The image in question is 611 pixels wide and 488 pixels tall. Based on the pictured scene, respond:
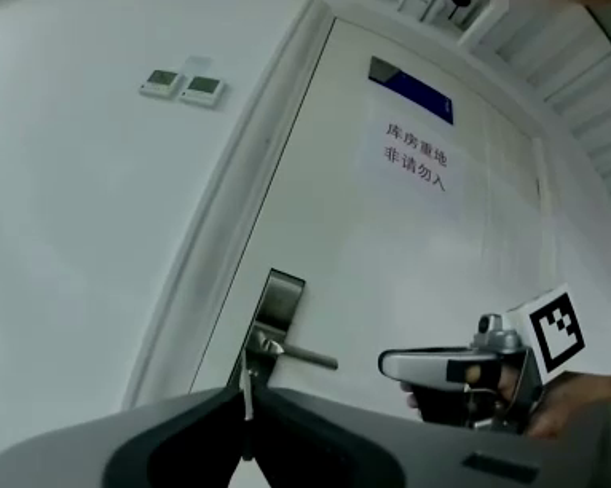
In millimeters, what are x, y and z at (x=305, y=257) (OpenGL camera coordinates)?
(1, -26, -471)

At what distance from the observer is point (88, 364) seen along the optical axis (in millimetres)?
300

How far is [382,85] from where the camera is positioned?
635 millimetres

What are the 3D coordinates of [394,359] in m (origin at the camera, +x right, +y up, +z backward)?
(0.090, -0.107, -0.219)

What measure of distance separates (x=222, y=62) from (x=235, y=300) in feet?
1.918

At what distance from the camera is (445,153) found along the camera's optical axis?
0.637 m

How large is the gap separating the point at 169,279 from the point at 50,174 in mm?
414

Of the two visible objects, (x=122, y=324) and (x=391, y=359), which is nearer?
(x=391, y=359)

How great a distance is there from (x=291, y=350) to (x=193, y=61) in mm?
721

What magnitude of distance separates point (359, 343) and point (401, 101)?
634 millimetres

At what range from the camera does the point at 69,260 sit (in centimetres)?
33.3

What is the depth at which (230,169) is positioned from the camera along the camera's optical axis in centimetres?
43.9

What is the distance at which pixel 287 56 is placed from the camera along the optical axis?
1.803 feet

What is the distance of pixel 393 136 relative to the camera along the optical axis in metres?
0.597

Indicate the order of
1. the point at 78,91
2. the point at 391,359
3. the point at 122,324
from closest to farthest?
the point at 391,359 < the point at 122,324 < the point at 78,91

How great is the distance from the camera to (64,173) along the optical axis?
1.193 ft

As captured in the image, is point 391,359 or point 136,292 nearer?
point 391,359

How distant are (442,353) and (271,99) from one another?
0.551 m

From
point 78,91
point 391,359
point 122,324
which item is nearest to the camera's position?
point 391,359

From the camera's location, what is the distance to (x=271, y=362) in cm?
40.6

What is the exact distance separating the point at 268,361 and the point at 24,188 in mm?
694

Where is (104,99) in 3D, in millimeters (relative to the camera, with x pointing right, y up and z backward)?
(-466, 384, -424)

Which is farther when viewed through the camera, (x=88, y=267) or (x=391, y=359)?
(x=88, y=267)
